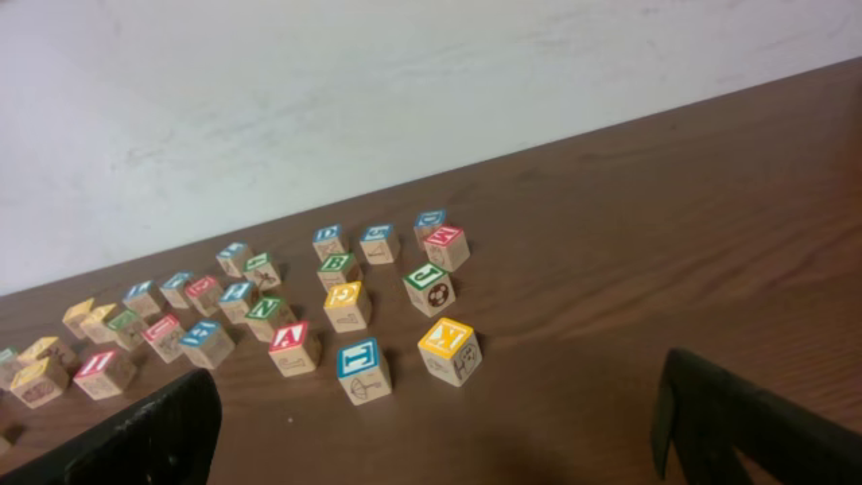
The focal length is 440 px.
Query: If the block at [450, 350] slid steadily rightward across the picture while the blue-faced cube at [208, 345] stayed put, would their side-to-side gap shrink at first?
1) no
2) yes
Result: 1)
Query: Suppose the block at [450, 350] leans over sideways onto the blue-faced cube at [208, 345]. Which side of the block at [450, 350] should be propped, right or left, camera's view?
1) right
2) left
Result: 2)
